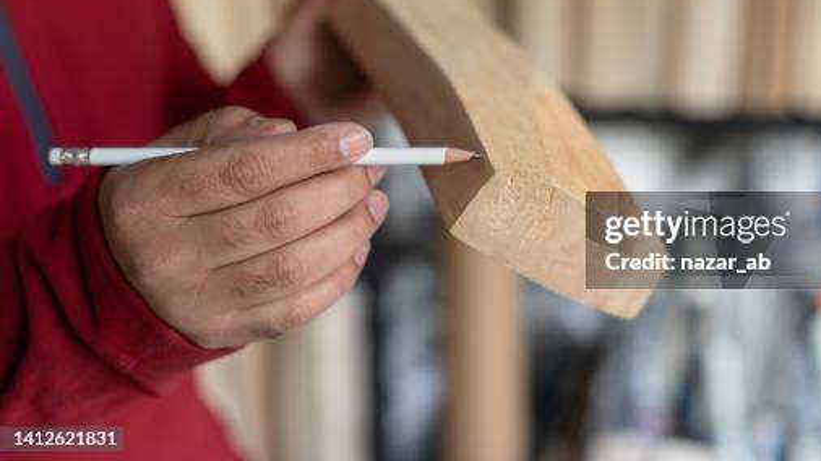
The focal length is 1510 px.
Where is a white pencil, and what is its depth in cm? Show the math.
Pixel: (150, 153)
Opposite edges: (49, 156), (481, 156)
Size in the image = 481 - 49 = 432 px
Real size ≈ 18.5 cm
Depth = focal length · real size / size in the image = 1510 · 18.5 / 432 = 64.7 cm
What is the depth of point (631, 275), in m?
0.683
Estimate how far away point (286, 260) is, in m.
0.640
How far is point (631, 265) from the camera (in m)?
0.680
